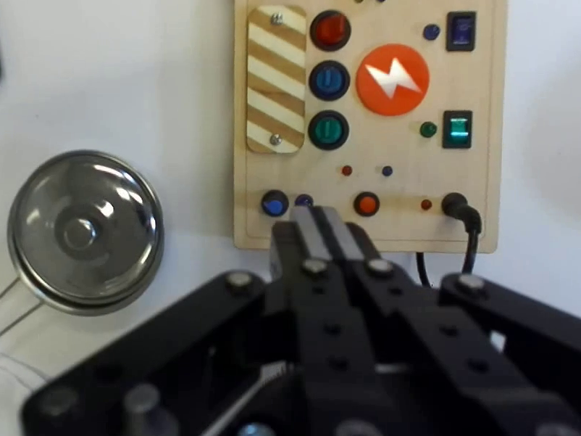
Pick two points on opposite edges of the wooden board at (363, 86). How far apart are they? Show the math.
Actual size ~ 14.9 cm
Opposite edges: (233, 85), (502, 88)
Size in the image = sqrt((502 - 233)**2 + (88 - 85)**2) = 269 px
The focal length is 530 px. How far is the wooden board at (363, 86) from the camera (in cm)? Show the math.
Distance from the camera = focal length * actual size / size in the image = 530 * 14.9 / 269 = 29.4 cm
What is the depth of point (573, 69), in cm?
31.9
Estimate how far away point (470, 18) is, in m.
0.29
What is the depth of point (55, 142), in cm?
35.2
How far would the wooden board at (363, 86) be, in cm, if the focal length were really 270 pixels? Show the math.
Distance from the camera = focal length * actual size / size in the image = 270 * 14.9 / 269 = 15.0 cm
